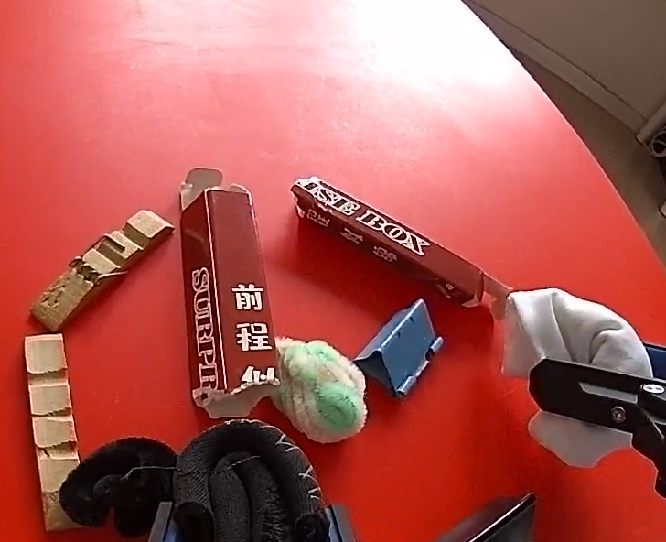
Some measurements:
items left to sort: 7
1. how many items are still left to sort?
7 items
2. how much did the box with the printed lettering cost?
there's no way to tell the price of the box from this photo.
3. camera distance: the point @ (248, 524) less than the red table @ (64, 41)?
yes
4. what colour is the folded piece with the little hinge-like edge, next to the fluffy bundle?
it's blue.
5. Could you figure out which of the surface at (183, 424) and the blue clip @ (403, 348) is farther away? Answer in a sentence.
The blue clip @ (403, 348) is the farther one.
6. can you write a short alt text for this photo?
a robot's-eye view of a tabletop scattered with torn box pieces, wooden blocks, a fluffy bundle and some rolled-up fabric.
